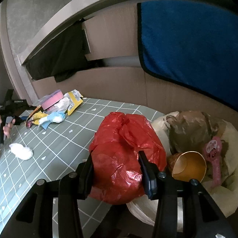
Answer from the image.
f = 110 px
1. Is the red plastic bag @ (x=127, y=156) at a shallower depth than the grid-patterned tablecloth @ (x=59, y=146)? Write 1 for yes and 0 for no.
1
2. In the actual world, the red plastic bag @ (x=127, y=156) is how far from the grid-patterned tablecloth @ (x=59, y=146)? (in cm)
20.2 cm
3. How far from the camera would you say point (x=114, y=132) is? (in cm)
11.8 cm
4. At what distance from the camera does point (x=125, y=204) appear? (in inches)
5.5 in
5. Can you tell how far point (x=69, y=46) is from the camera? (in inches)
10.8 in
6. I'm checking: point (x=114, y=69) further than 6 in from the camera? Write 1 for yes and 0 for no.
1
